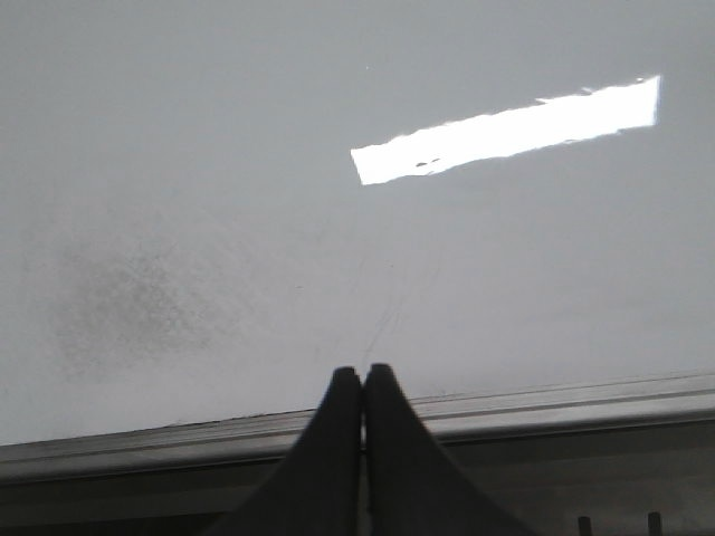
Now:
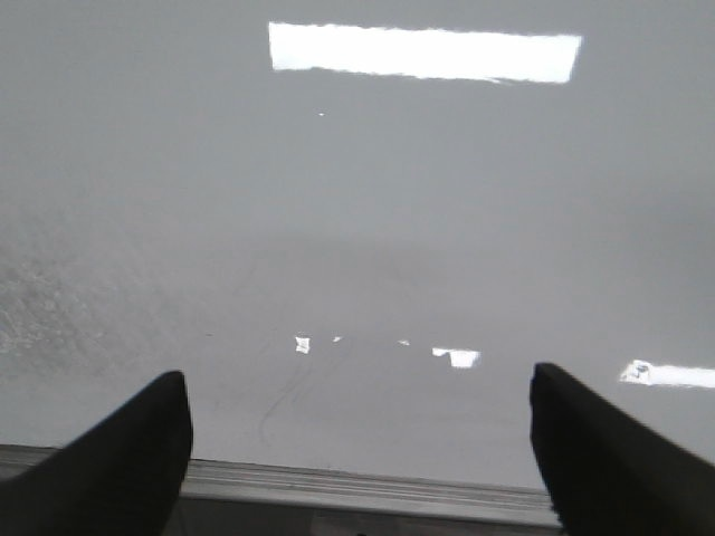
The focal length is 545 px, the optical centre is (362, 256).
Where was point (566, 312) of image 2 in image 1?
[667, 172]
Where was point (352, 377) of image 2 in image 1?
[447, 295]
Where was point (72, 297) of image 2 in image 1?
[174, 282]
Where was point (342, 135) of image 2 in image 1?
[389, 79]
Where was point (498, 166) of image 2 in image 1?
[548, 59]
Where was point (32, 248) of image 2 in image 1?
[139, 249]
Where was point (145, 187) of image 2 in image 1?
[225, 173]
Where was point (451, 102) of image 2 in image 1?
[485, 20]
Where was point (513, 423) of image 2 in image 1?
[641, 302]
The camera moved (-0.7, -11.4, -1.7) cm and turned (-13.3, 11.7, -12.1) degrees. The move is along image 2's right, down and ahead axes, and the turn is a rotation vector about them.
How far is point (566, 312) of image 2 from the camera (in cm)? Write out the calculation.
In image 1: (667, 172)
Lens distortion: small
With the camera's turn undone = (667, 172) rotated by (13.3, -11.7, 12.1) degrees = (568, 104)
Shift in y = 104 - 312 = -208 px
Pixels from centre = 104 - 256 = -152 px
Depth = (focal length · move down - pixels from centre · move ahead) / shift = (545 · (-11.4) - (-152) · (-1.7)) / (-208) = (-6213 - 258.4) / (-208) = -6471.4 / (-208) = 31.1 cm
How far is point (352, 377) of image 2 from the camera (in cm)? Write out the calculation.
In image 1: (447, 295)
Lens distortion: small
With the camera's turn undone = (447, 295) rotated by (13.3, -11.7, 12.1) degrees = (339, 174)
Shift in y = 174 - 377 = -203 px
Pixels from centre = 174 - 256 = -82 px
Depth = (focal length · move down - pixels from centre · move ahead) / shift = (545 · (-11.4) - (-82) · (-1.7)) / (-203) = (-6213 - 139.4) / (-203) = -6352.4 / (-203) = 31.3 cm
